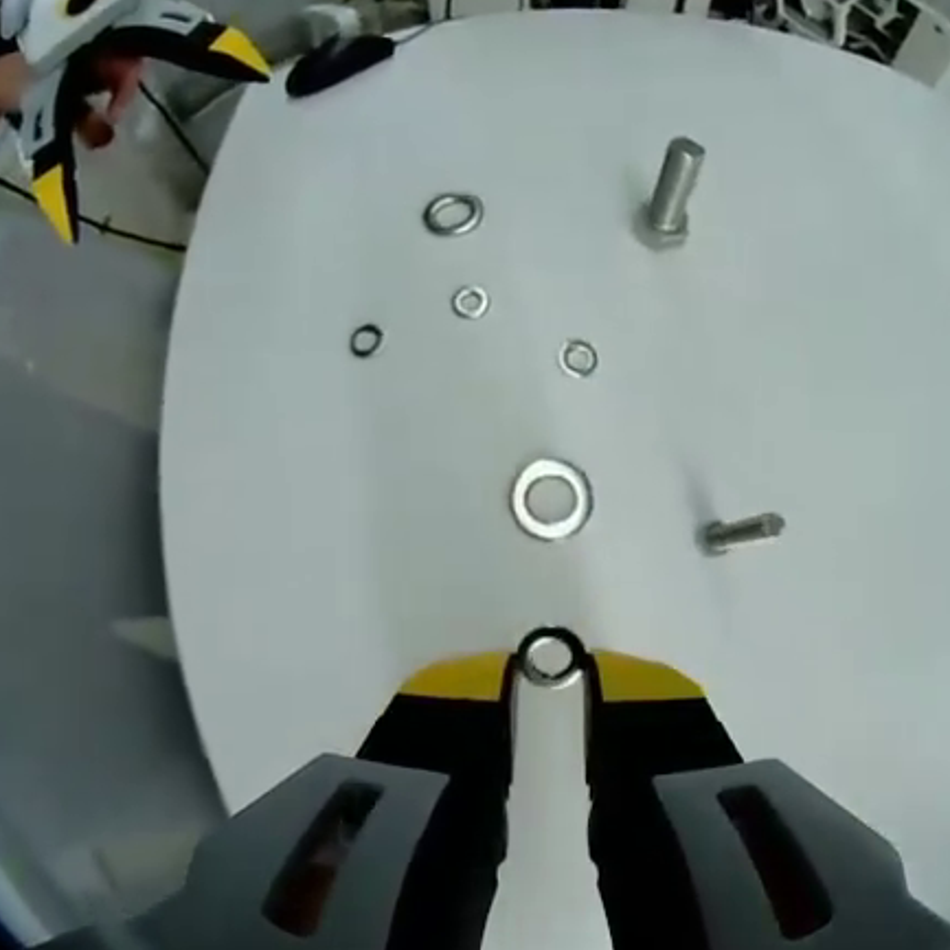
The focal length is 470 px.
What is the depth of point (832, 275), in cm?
23.6
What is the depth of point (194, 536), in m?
0.194
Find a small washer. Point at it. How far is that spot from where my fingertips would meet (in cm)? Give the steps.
Where the fingertips would meet: at (545, 663), depth: about 12.5 cm
Small washer: at (547, 468), depth: about 20.4 cm
Ahead = object depth - fingertip depth = 20.4 - 12.5 = 7.9 cm
Right of the fingertips: about 0.3 cm
Down from the fingertips: about -5.4 cm
Total distance = sqrt(ahead^2 + right^2 + down^2) = sqrt(7.9^2 + 0.3^2 + (-5.4)^2) = 9.6 cm
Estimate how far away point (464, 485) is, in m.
0.202
